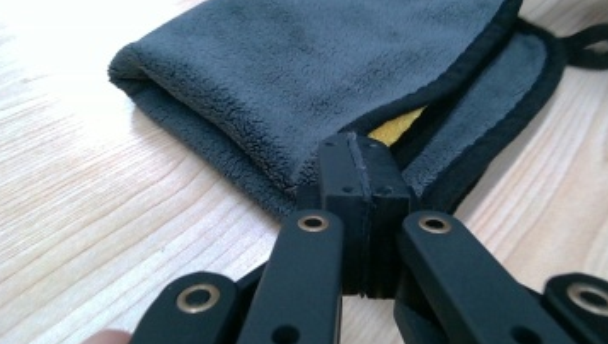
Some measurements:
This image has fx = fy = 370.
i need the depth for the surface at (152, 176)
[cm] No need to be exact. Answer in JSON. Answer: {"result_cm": 15}
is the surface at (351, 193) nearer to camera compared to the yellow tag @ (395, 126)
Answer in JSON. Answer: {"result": true}
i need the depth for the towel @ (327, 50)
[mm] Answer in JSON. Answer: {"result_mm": 175}
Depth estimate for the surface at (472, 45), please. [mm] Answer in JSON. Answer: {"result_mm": 176}
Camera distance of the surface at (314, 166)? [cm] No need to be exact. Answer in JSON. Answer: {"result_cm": 13}
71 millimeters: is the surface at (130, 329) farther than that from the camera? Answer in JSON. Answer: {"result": true}
